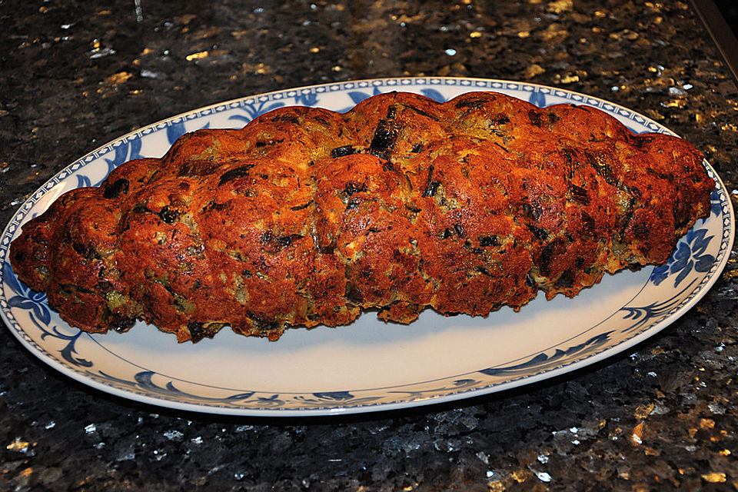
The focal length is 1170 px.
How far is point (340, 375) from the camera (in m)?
0.572
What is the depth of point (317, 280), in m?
0.560
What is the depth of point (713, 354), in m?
0.588
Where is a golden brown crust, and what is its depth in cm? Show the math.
Location: (366, 216)
Edge pixels: (11, 254), (705, 178)
Span in the image = √((705 − 11)² + (254 − 178)²) = 698 px
True span ≈ 34.0 cm
Depth = focal length × true span ÷ span in the image = 1170 × 34.0 ÷ 698 = 57.0 cm
